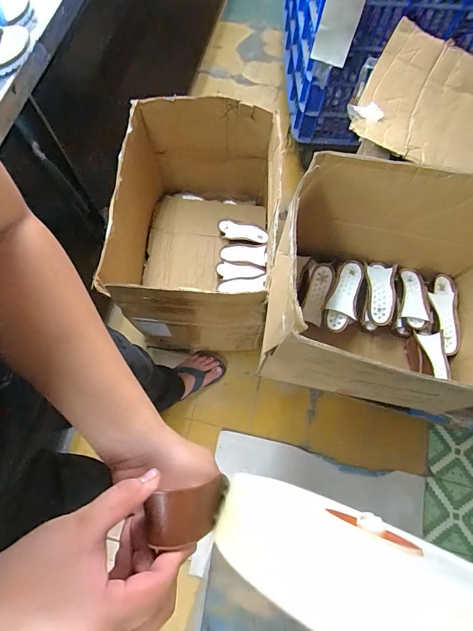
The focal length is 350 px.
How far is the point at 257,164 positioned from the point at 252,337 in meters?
0.637

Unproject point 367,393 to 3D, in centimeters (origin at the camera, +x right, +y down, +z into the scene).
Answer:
(32.9, 19.5, 88.4)

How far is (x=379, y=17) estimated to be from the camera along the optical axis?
3.391 feet

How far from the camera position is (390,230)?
85.3cm

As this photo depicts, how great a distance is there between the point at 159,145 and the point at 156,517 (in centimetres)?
116.0

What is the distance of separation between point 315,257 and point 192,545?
2.769ft

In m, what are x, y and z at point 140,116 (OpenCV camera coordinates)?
(-0.284, -0.593, 1.045)

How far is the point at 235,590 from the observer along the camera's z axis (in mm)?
835

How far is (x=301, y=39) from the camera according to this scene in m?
1.351

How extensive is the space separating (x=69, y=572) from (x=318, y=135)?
5.058 feet

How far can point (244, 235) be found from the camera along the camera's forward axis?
133.5 cm

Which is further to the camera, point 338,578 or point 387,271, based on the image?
point 387,271

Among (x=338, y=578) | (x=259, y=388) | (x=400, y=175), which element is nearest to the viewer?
(x=338, y=578)

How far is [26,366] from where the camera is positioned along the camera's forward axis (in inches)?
12.92

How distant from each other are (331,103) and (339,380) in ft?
3.399

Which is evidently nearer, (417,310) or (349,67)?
(417,310)

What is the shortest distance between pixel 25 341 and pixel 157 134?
1015mm

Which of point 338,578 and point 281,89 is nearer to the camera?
point 338,578

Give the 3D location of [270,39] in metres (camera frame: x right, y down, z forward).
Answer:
(0.180, -1.449, 1.848)

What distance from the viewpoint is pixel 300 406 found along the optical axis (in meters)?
1.232

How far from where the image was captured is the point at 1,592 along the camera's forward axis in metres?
0.248

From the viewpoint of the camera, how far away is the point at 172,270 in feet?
4.281

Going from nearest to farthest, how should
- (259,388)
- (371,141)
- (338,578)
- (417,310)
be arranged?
(338,578) < (371,141) < (417,310) < (259,388)
